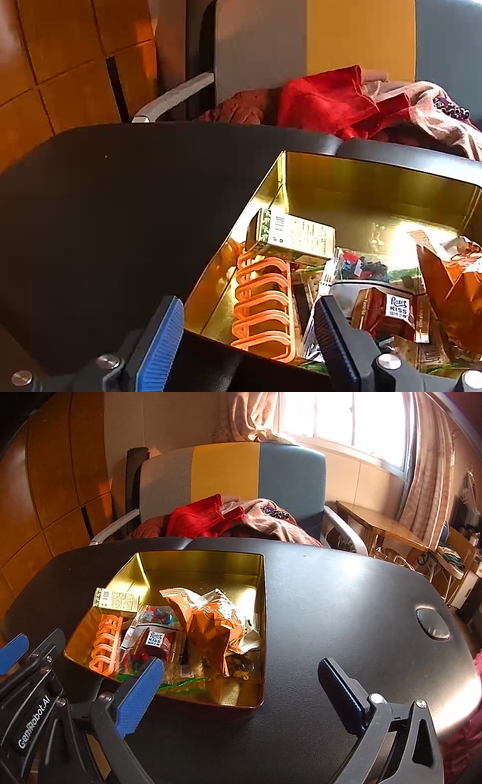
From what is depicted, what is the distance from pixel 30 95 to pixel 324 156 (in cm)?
107.9

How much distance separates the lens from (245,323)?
0.725ft

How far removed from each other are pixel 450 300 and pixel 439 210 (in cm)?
21.0

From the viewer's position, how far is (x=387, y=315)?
17.8 cm

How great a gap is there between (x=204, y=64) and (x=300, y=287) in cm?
118.3

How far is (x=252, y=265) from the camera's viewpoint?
265 mm

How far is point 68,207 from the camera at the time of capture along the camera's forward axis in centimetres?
48.1

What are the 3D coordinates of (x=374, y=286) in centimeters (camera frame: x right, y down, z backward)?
(10.4, 6.9, -21.5)

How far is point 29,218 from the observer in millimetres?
476

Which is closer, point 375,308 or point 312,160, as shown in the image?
point 375,308

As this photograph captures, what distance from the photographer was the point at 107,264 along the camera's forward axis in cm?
35.4

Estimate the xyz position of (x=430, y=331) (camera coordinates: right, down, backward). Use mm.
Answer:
(143, 99, -182)

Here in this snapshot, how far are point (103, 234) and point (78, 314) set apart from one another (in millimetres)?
138

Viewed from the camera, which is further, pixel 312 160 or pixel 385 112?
pixel 385 112

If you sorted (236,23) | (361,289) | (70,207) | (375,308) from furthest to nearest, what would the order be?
(236,23) > (70,207) > (361,289) > (375,308)

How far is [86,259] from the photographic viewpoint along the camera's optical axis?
365mm

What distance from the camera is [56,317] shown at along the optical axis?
0.953ft

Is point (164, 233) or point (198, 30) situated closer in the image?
point (164, 233)

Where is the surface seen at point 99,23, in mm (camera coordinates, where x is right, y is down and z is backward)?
(-634, -783, -1119)

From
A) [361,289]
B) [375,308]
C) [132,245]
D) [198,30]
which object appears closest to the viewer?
[375,308]

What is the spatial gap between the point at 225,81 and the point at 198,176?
79.5 centimetres

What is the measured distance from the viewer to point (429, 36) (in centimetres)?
77.5

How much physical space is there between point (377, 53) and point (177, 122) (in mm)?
694
